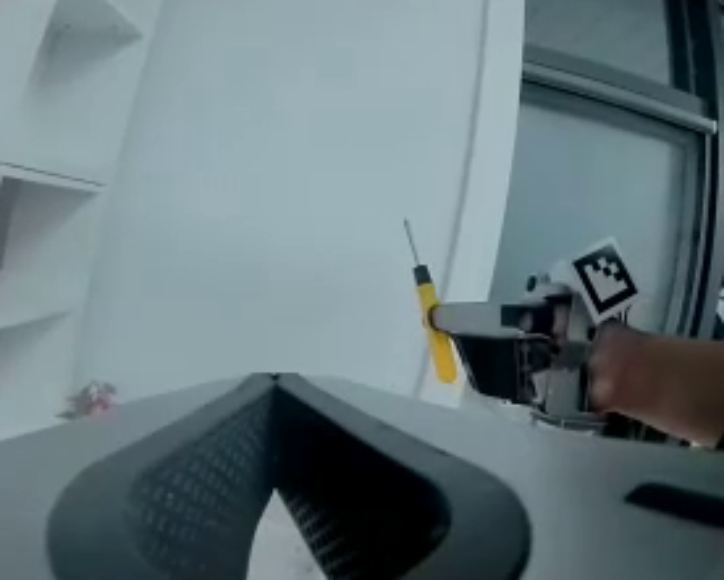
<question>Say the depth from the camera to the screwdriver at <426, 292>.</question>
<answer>It's 38.6 centimetres away.</answer>
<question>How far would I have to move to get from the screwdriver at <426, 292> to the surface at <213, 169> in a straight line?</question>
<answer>I get 66.9 centimetres.</answer>
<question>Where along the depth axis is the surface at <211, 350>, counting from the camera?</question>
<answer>I'd estimate 90.3 centimetres.</answer>
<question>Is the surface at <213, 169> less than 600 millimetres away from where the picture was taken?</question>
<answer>no</answer>
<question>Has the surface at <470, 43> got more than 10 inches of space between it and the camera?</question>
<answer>yes</answer>
